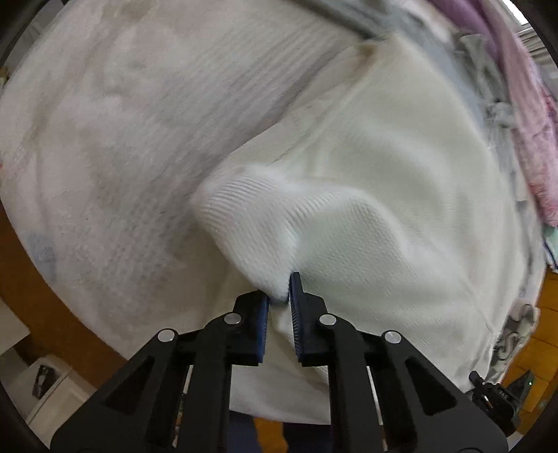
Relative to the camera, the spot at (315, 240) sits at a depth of 11.8cm.
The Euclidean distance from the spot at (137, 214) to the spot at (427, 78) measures 31.6cm.
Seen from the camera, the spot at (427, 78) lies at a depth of 15.1cm.
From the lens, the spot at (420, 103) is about 15.1cm away.
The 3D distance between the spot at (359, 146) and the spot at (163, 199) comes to 15.4cm.
